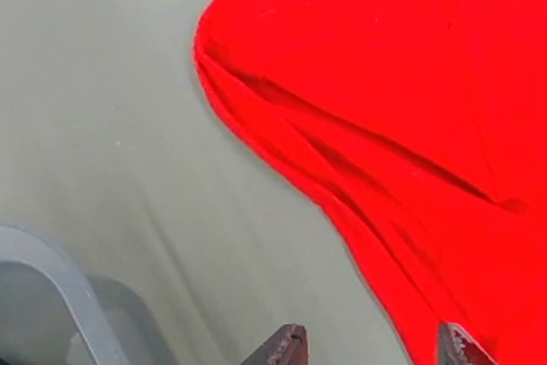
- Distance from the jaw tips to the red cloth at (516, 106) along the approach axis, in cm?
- 14.6 cm.
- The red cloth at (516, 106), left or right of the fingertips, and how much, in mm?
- Right 63 mm.
